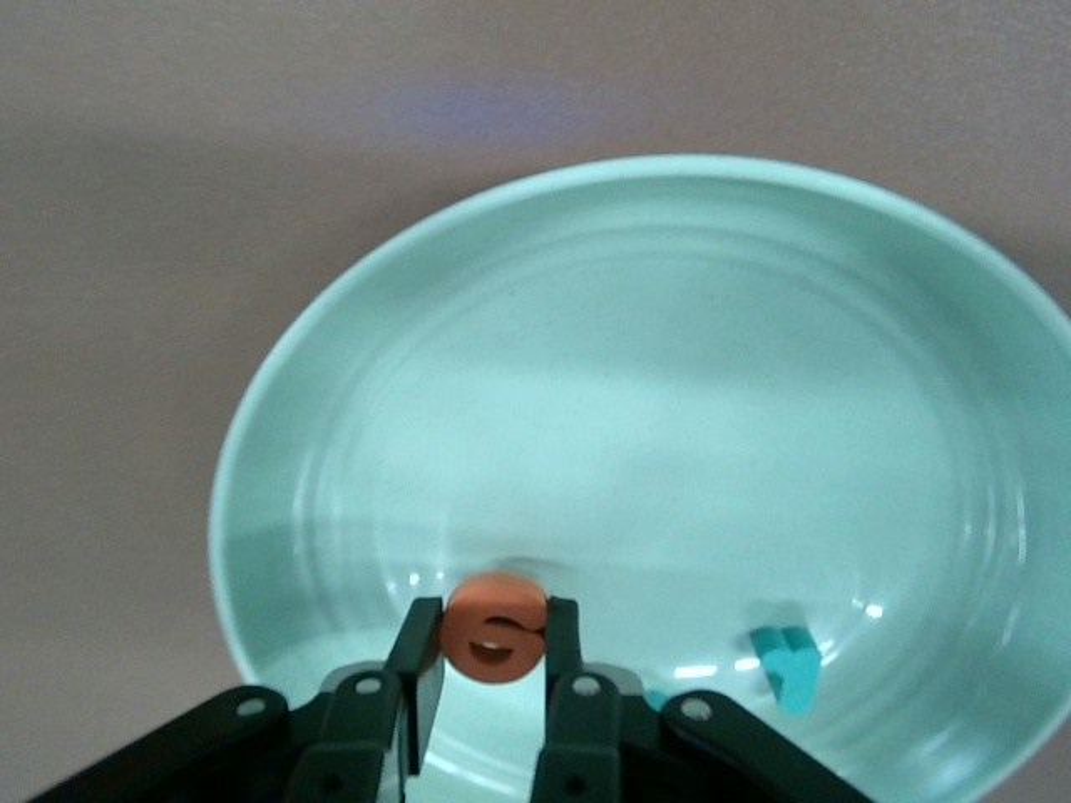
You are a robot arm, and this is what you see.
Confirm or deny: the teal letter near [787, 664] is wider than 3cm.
No.

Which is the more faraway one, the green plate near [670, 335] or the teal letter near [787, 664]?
The teal letter.

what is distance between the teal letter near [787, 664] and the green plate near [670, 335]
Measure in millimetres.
95mm.

